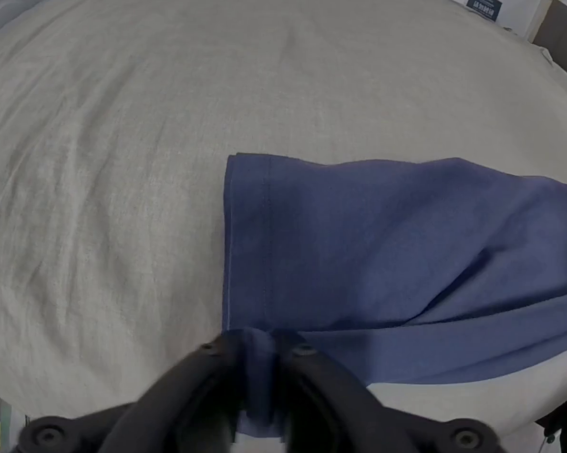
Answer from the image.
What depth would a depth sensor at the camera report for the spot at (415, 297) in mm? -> 137
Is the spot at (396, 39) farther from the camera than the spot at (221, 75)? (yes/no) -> yes
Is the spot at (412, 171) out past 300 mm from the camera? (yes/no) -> no
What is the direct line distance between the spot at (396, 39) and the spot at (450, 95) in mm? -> 127
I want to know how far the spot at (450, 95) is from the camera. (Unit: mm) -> 248
